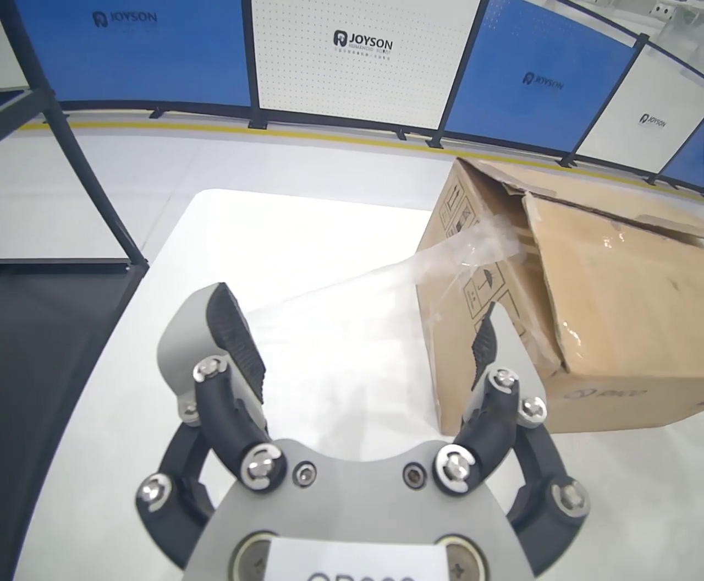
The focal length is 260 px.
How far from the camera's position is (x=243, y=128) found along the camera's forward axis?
1926 millimetres

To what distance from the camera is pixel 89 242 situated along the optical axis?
1046mm

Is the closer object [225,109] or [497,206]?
[497,206]

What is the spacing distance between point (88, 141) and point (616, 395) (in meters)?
2.598

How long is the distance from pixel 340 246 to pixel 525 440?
0.356 meters

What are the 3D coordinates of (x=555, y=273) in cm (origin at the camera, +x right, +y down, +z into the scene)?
(11.9, -1.0, 15.5)

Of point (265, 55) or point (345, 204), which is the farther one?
point (265, 55)

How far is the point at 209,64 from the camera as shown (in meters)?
1.664

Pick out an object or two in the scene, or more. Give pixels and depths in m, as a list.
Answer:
- box [556, 309]: 0.145 m

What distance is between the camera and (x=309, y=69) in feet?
5.764

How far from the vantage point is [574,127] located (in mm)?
2244

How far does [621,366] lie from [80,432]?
40.1 centimetres

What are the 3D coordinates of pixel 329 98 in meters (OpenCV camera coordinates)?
(-0.221, -1.430, 1.914)

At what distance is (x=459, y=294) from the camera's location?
0.250 metres

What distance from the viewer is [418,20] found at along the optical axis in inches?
62.86

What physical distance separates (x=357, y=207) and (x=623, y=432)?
19.17 inches

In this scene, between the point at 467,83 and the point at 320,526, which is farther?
the point at 467,83

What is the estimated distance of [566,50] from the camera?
1.751 m
